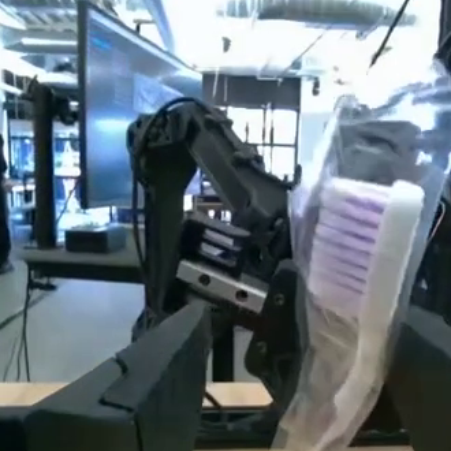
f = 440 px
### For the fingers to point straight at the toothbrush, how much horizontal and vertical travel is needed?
right 1.3 centimetres, up 3.1 centimetres

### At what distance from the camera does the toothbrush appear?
8.6 centimetres

